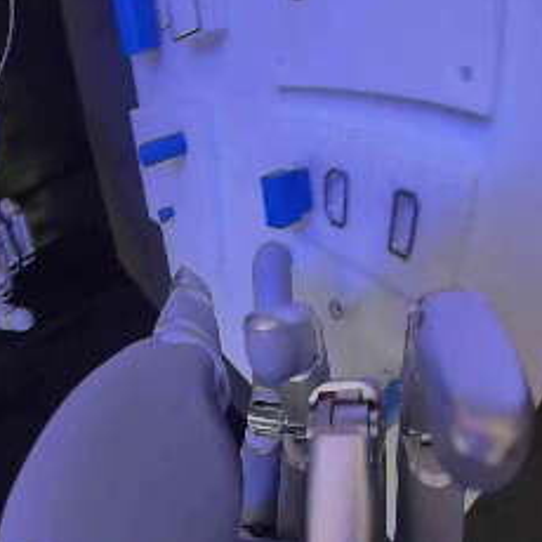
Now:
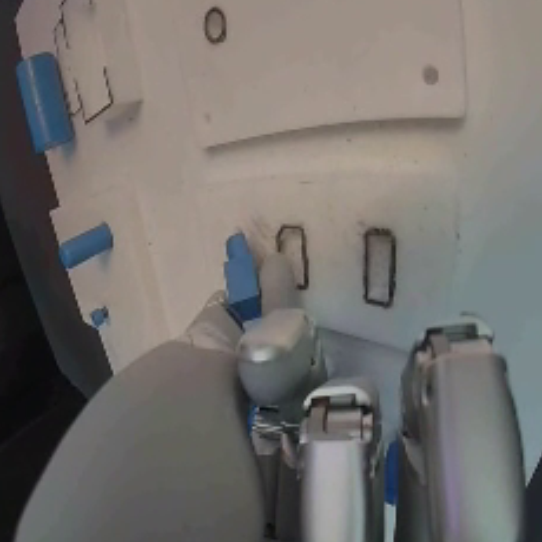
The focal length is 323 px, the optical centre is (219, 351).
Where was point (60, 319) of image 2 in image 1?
[125, 212]
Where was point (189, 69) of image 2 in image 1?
[270, 17]
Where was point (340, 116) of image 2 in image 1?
[388, 89]
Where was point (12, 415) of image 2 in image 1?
[66, 294]
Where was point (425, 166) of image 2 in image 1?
[454, 149]
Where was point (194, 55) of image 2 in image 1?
[275, 3]
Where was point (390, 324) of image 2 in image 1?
[405, 274]
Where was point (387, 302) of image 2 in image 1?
[405, 255]
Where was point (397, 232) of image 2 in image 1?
[420, 198]
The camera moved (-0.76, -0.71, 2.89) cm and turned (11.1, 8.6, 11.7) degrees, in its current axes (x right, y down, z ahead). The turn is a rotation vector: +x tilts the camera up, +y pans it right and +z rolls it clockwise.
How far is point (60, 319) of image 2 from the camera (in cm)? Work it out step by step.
Match in image 1: (125, 212)
Lens distortion: too large to triangulate
Depth by eye ~ 43.7 cm
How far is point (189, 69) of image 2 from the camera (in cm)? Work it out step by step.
Match in image 1: (270, 17)
Lens distortion: too large to triangulate
Depth by eye ~ 12.5 cm
